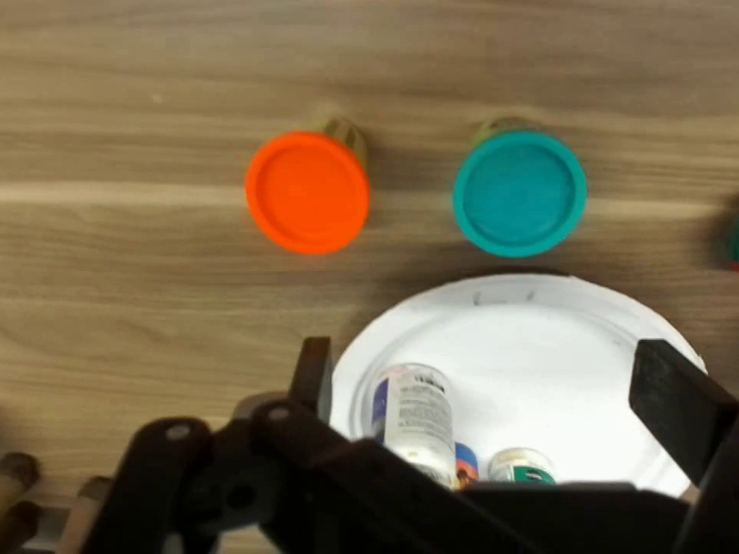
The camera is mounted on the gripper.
Camera distance of the surface at (269, 431)?
Close to 109 mm.
What's the distance from my viewpoint to the surface at (408, 517)?
80 mm, roughly.
Is it the surface at (557, 503) or the surface at (435, 200) that's farther from the camera?
The surface at (435, 200) is farther.
What's the z-distance of the surface at (262, 184) from the camera?
Estimated at 230 mm.
What distance separates the surface at (163, 348) from the surface at (269, 431)?
Roughly 268 mm in a straight line.
How much distance separates the camera from the surface at (473, 462)?
Around 362 mm.
Could you estimate how far the surface at (163, 348) is from the camera?
It's 354 mm away.
